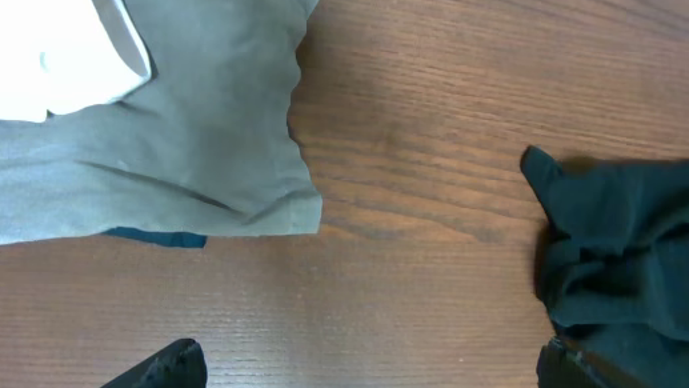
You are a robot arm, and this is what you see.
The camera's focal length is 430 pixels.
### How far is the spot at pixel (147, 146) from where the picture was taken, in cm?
20.9 centimeters

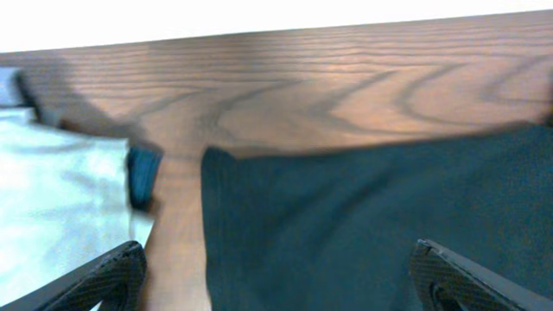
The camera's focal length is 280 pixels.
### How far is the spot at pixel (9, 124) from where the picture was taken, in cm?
18.7 centimeters

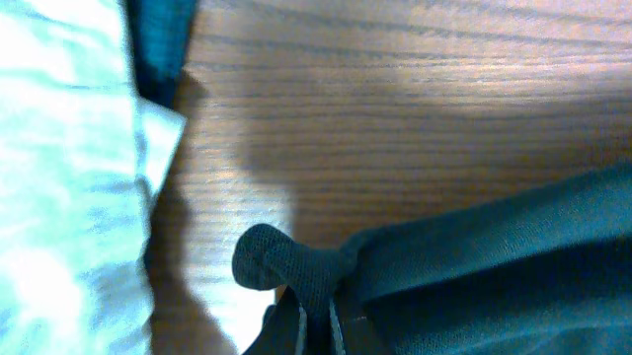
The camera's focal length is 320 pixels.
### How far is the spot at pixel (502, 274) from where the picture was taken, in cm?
14.3 centimeters

